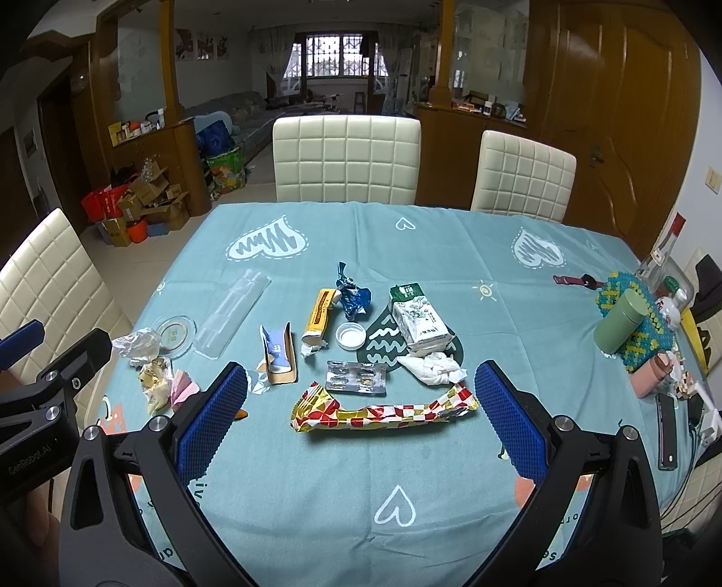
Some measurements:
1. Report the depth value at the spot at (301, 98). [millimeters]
4710
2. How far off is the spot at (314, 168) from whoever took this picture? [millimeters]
700
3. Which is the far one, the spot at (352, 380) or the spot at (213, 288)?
spot at (213, 288)
